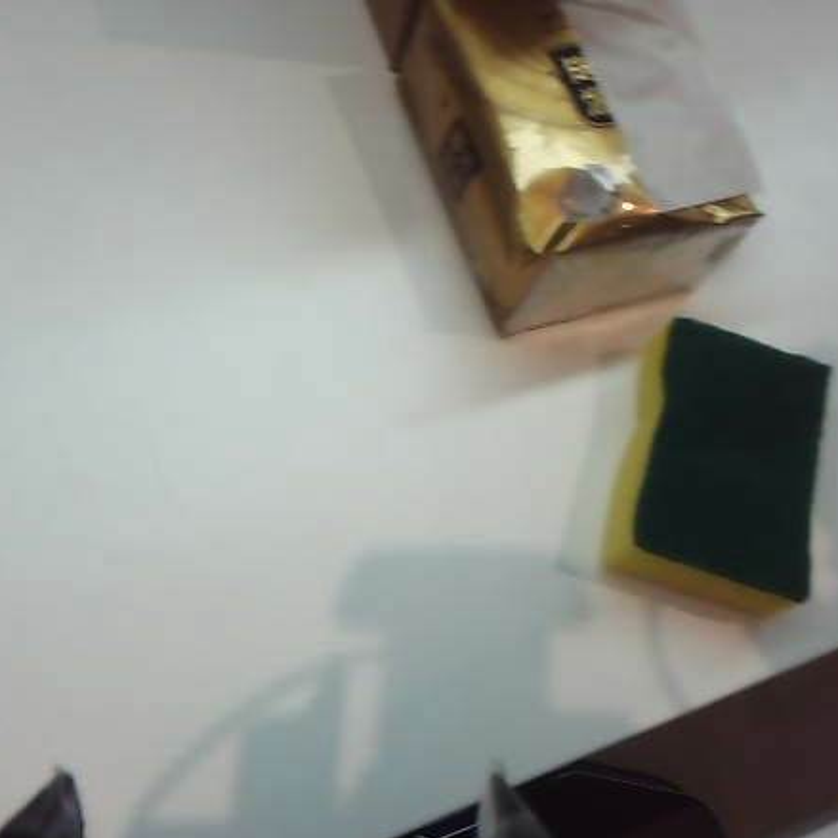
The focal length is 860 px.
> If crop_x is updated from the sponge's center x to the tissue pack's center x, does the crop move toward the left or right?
Left
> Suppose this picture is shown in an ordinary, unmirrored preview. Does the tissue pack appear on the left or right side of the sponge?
Left
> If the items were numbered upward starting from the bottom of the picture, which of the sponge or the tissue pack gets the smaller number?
The sponge
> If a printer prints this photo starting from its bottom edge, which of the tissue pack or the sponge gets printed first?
The sponge
